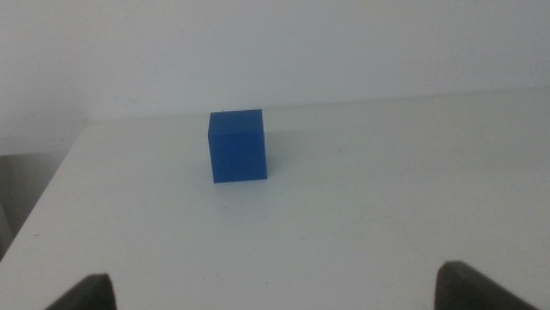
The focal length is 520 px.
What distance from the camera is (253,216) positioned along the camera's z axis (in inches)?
17.34

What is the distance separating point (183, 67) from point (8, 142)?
24.2cm

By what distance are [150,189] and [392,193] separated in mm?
222

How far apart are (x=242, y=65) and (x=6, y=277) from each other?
0.342 m

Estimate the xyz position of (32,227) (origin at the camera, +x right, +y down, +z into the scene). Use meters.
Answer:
(-0.207, 0.062, 0.443)

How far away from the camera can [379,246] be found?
15.51 inches

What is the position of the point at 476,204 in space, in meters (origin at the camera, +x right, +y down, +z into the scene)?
(0.166, 0.041, 0.437)

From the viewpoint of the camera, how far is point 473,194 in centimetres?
44.9

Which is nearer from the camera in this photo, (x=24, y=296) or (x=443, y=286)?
(x=443, y=286)

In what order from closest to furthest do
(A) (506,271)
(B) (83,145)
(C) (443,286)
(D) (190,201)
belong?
(C) (443,286) → (A) (506,271) → (D) (190,201) → (B) (83,145)

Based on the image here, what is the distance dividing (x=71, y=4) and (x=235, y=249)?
0.350 meters

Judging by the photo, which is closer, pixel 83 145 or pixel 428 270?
pixel 428 270

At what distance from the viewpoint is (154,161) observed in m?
0.542

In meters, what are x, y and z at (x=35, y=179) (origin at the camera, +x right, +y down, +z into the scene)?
(-0.310, 0.032, 0.672)

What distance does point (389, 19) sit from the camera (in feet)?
1.963

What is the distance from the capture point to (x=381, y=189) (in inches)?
18.38

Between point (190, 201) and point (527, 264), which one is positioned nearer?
point (527, 264)

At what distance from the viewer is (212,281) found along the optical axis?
0.370m

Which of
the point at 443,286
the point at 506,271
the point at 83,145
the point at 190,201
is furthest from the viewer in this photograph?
the point at 83,145

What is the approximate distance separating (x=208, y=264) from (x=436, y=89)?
1.267 ft

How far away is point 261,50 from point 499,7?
10.61 inches

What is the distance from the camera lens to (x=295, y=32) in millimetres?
601

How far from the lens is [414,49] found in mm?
616
